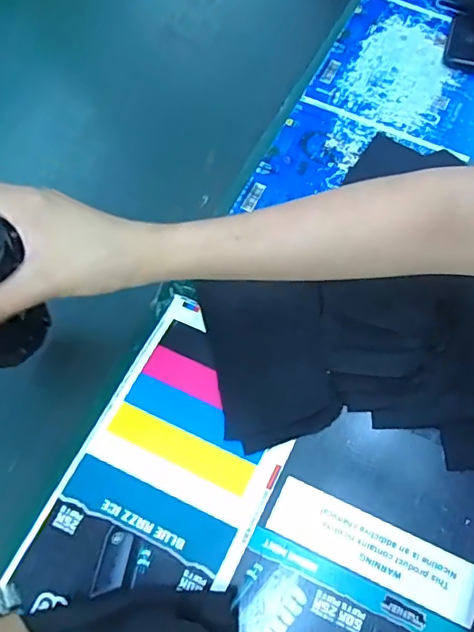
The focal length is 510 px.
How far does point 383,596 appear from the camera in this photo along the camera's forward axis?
36.8cm

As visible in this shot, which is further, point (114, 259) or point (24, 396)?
point (24, 396)

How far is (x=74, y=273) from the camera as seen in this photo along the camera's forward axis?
14.13 inches

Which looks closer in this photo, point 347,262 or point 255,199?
point 347,262

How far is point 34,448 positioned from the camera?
0.521m

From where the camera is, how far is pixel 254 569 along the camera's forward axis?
39.7 centimetres

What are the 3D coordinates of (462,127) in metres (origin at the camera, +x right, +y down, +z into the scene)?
(0.238, -0.199, 0.485)

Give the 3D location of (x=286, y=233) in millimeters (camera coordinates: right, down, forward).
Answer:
(37, -57, 345)

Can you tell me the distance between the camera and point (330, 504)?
39.6 centimetres

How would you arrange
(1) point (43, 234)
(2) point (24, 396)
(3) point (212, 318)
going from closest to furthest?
(1) point (43, 234) < (3) point (212, 318) < (2) point (24, 396)

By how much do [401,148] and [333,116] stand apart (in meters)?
0.080

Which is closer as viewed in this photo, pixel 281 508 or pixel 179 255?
pixel 179 255

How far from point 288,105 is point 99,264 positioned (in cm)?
29.3

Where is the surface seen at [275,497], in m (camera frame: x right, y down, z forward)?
(0.036, 0.143, 0.410)

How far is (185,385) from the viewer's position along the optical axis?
1.489 ft

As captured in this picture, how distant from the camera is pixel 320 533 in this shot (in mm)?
391

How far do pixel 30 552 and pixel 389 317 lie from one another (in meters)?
0.328

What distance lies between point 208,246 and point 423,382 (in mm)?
196

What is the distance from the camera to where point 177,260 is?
367 millimetres

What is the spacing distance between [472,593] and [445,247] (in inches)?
10.06

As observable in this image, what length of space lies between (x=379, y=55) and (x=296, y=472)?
44.6cm

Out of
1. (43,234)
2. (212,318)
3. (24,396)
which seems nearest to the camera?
(43,234)

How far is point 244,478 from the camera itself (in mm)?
419
